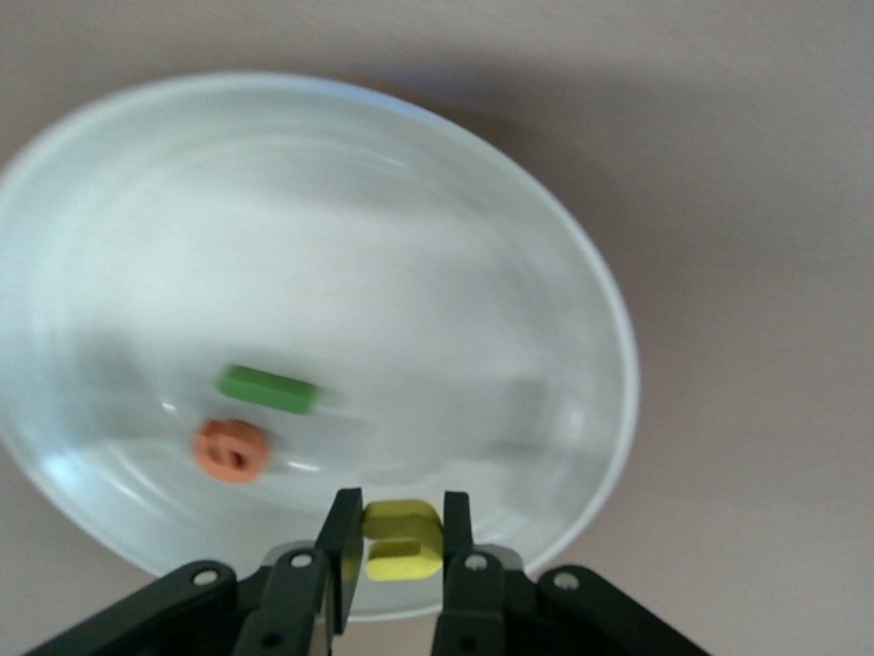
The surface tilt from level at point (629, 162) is 0°.
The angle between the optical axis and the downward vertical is 29°.
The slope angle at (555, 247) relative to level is 51°.
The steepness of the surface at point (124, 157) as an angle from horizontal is 50°.
